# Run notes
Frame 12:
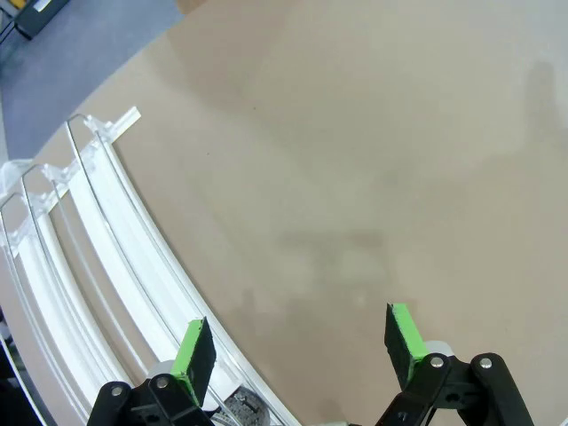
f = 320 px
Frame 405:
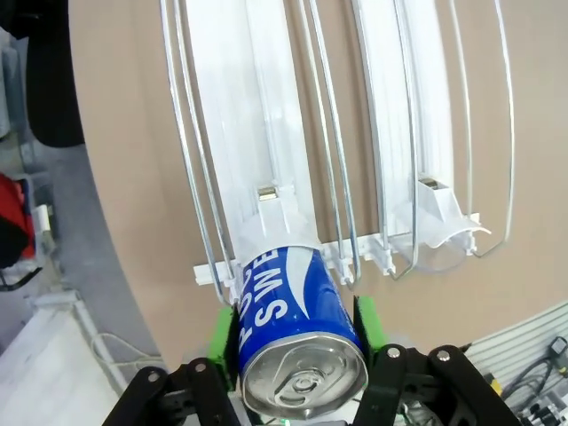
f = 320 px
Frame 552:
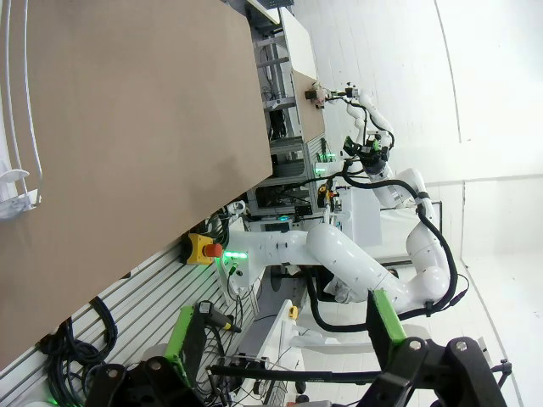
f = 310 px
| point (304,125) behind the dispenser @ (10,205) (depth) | 2.161 metres |
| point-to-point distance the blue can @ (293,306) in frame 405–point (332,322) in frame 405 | 0.016 metres |
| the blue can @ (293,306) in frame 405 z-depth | 0.115 metres |
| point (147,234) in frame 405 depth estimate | 0.240 metres |
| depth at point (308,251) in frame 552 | 0.891 metres |
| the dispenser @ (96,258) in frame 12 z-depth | 0.272 metres |
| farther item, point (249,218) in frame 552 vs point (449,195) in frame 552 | point (449,195) in frame 552 |
